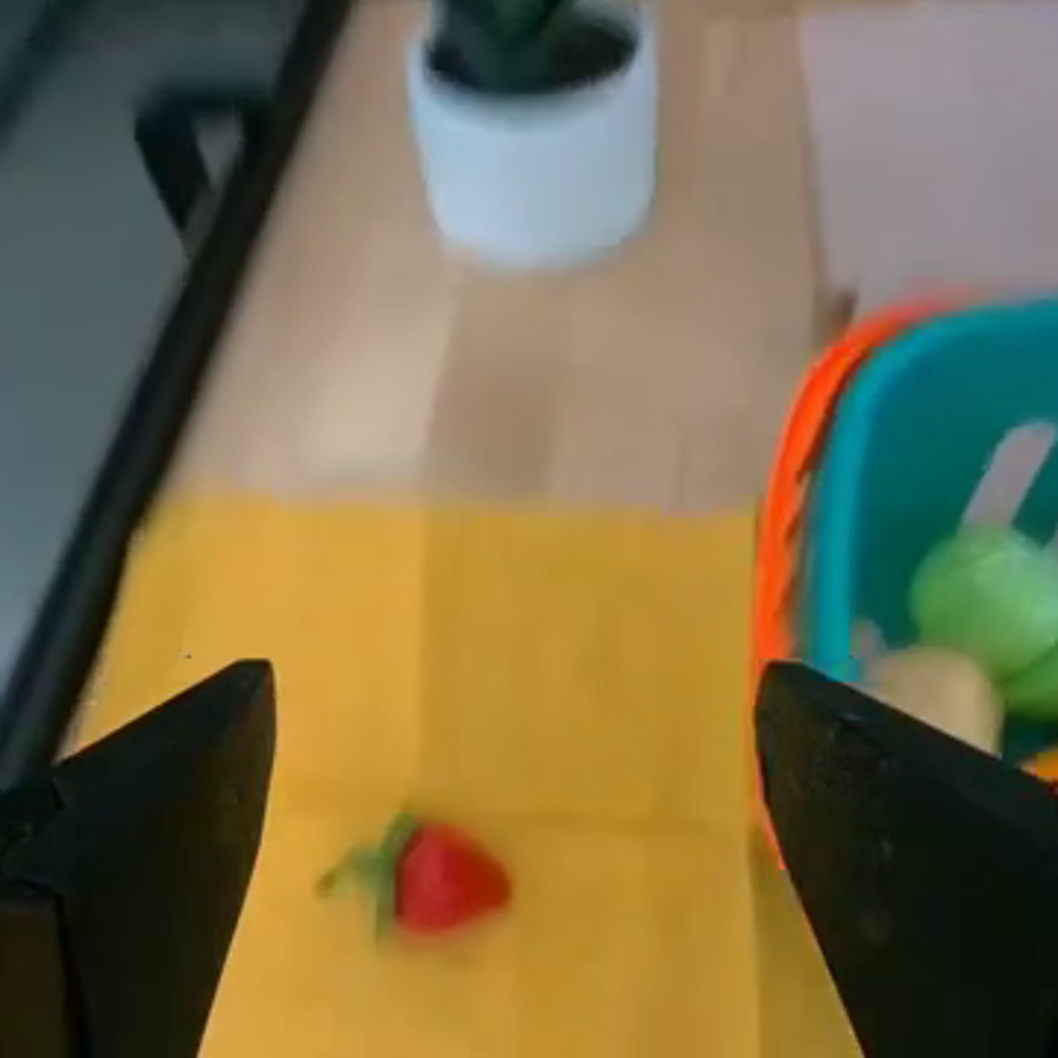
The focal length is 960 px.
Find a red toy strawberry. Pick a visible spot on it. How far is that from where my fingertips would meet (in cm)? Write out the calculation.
Where the fingertips would meet: pixel (523, 707), depth ≈ 11.0 cm
Red toy strawberry: pixel (436, 880), depth ≈ 26.0 cm
Forward = object depth - fingertip depth = 26.0 - 11.0 = 15.0 cm
Right of the fingertips ≈ -1.0 cm
Down from the fingertips ≈ 7.4 cm
Straight-line distance = √(forward² + right² + down²) = √(15.0² + (-1.0)² + 7.4²) = 16.8 cm
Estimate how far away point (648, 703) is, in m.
0.30
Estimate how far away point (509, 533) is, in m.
0.34
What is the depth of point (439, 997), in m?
0.27
